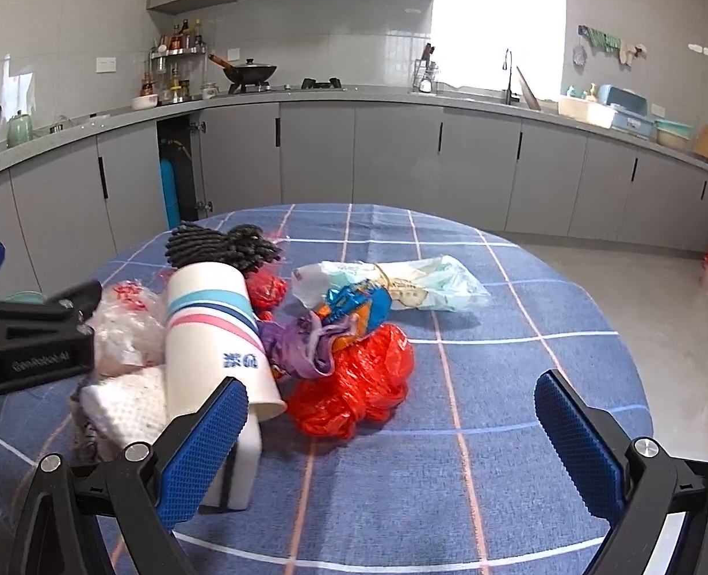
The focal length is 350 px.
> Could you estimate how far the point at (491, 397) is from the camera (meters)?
0.225 meters
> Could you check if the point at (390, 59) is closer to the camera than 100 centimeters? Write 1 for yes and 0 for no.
0
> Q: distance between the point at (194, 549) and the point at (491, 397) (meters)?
0.208 meters
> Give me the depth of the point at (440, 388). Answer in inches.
9.3 inches
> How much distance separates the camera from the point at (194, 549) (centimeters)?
12.6 centimeters
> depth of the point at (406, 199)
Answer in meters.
1.810 meters
